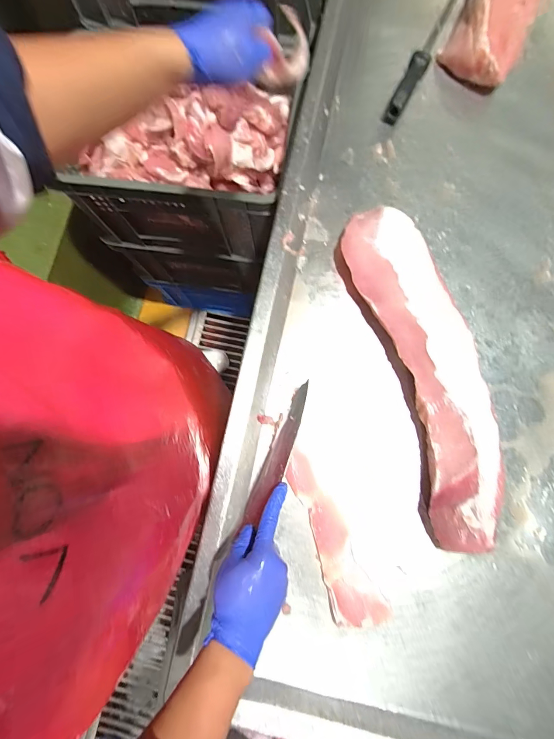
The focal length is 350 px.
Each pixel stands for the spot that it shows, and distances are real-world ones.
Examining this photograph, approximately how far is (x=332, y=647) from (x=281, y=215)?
0.619m

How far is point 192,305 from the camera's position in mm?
1354

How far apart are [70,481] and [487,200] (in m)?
0.705

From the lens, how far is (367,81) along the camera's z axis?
629mm

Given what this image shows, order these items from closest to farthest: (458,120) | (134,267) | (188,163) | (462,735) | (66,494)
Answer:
(66,494)
(462,735)
(458,120)
(188,163)
(134,267)

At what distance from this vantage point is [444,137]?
0.606 metres

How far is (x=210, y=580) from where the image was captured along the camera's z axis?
0.472m

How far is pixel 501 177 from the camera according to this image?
1.959ft

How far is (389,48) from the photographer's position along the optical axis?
63.4 cm

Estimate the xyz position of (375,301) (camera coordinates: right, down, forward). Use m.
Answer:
(0.143, -0.099, 0.508)

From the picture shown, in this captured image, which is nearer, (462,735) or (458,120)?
(462,735)

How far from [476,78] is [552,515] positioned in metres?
0.721

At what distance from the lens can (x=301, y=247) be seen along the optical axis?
1.845ft

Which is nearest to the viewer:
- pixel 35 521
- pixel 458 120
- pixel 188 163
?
pixel 35 521

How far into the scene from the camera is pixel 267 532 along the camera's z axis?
41.6 centimetres

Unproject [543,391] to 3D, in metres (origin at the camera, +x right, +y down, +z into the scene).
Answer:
(0.402, 0.033, 0.527)

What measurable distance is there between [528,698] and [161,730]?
0.460 meters

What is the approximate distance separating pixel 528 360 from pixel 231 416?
0.460 metres

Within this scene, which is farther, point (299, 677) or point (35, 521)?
point (299, 677)

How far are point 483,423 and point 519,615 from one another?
0.877 ft

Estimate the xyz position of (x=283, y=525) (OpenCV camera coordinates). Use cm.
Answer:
(0.9, 22.5, 50.5)

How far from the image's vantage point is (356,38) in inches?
25.04

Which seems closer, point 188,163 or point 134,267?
point 188,163
